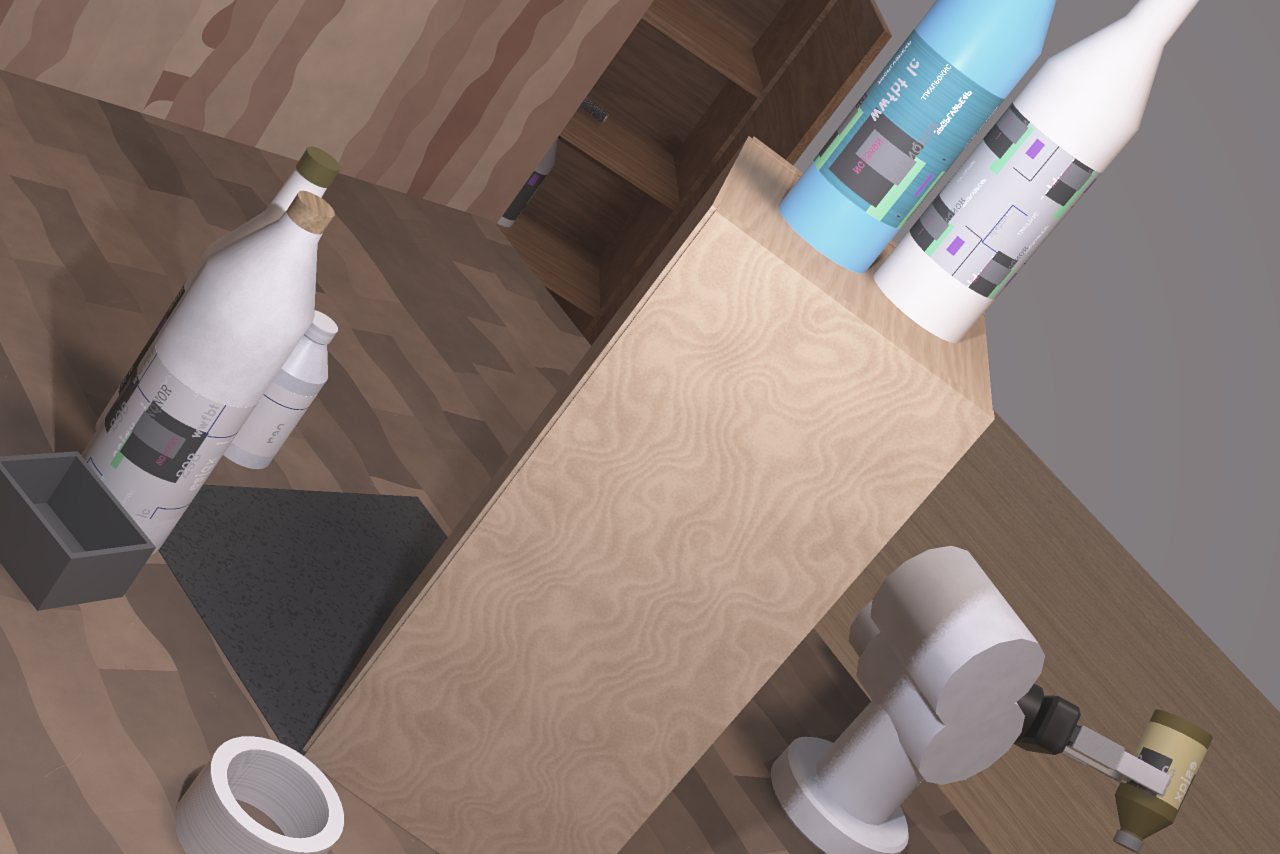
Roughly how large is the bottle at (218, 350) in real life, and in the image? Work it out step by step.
Real span: about 27.4 cm
Endpoints: (119, 500), (320, 198)
Span in pixels = sqrt((320 - 119)^2 + (500 - 198)^2) = 363 px
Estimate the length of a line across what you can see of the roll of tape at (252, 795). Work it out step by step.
Real span: about 10.3 cm
Endpoints: (184, 795), (337, 795)
Span in pixels = 337 - 184 = 153 px
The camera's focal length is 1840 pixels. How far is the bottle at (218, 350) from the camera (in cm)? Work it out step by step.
Depth = focal length * real span / span in pixels = 1840 * 27.4 / 363 = 138.9 cm
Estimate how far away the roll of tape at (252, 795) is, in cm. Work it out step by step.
Depth = focal length * real span / span in pixels = 1840 * 10.3 / 153 = 123.9 cm
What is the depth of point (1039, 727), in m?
1.930
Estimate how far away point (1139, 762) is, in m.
1.945
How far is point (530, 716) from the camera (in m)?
1.292
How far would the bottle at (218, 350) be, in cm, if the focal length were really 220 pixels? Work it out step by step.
Depth = focal length * real span / span in pixels = 220 * 27.4 / 363 = 16.6 cm
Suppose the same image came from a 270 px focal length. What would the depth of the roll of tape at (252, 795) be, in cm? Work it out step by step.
Depth = focal length * real span / span in pixels = 270 * 10.3 / 153 = 18.2 cm
